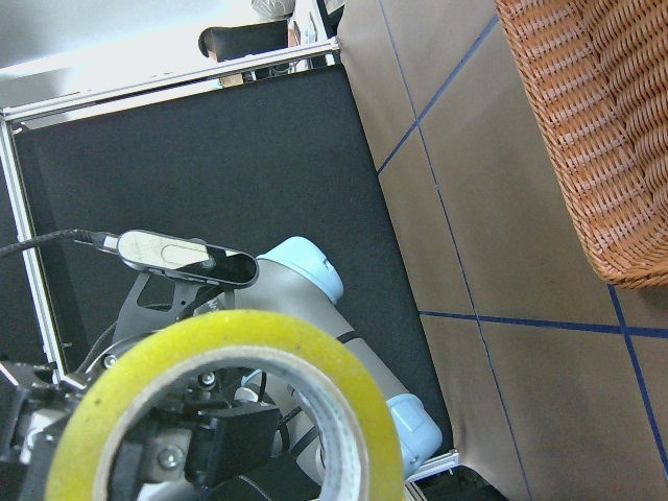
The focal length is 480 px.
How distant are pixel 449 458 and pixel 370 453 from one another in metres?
1.23

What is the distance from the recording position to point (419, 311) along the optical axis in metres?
1.33

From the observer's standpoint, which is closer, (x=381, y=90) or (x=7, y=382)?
(x=7, y=382)

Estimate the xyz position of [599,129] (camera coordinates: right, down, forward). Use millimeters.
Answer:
(245, -111, 448)

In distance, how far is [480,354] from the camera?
3.143ft

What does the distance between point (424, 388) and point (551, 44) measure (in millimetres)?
1022

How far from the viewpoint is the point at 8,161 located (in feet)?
3.95

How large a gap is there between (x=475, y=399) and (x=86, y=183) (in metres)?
1.11

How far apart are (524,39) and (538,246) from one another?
0.948 ft

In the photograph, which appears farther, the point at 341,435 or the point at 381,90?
the point at 381,90

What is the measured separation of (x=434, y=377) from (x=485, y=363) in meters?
0.39

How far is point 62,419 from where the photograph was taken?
0.654ft

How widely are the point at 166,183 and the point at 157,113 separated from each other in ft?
0.64

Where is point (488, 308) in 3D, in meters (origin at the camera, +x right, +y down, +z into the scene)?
(0.274, 0.106, 0.862)

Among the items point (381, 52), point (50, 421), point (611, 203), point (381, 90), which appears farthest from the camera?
point (381, 90)

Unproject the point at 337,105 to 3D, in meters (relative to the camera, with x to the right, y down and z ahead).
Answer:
(0.007, -0.405, 1.368)

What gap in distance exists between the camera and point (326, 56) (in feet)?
4.52

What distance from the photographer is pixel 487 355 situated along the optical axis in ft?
3.04

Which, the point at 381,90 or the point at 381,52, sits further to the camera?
the point at 381,90

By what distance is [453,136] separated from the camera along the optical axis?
2.664 feet

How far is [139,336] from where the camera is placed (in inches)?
12.76

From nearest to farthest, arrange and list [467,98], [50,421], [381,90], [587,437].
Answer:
1. [50,421]
2. [587,437]
3. [467,98]
4. [381,90]

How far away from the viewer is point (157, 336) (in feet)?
0.52
